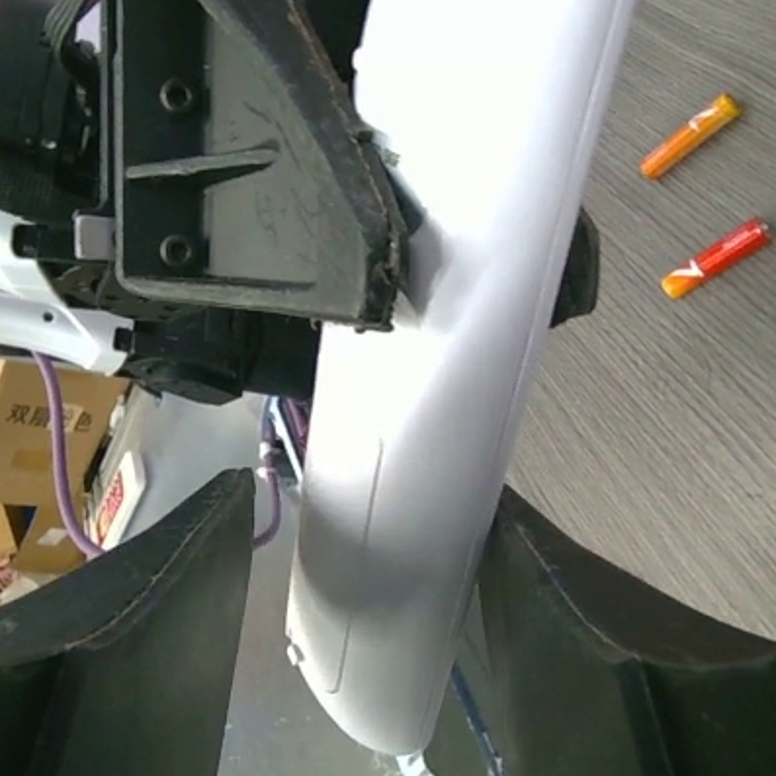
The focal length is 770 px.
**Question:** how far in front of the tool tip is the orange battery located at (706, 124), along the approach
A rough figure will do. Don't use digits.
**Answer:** Nineteen centimetres.

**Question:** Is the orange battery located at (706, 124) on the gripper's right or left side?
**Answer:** Right.

